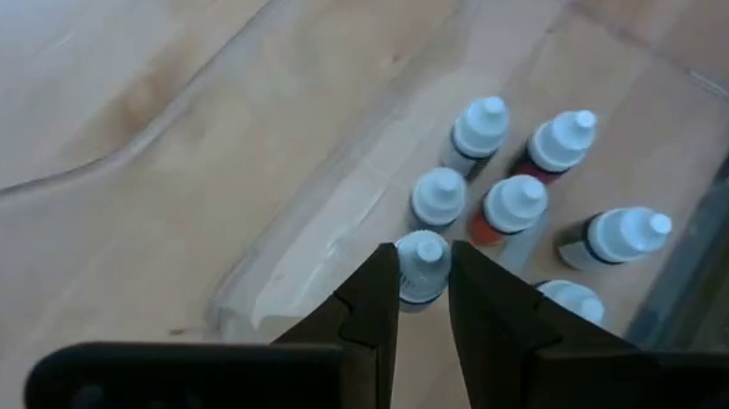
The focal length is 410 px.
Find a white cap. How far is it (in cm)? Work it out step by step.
Pixel: (561, 143)
Edge pixels: (553, 119), (577, 163)
Size in the image = √((577 - 553)² + (163 - 119)²) = 50 px
True size ≈ 1.7 cm
Depth = focal length · true size / size in the image = 410 · 1.7 / 50 = 13.9 cm
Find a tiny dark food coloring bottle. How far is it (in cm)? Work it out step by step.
Pixel: (478, 131)
Edge pixels: (456, 120), (496, 149)
Size in the image = √((496 - 456)² + (149 - 120)²) = 49 px
True size ≈ 1.8 cm
Depth = focal length · true size / size in the image = 410 · 1.8 / 49 = 15.1 cm
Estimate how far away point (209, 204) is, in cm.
17.5
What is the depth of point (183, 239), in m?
0.171
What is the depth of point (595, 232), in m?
0.141
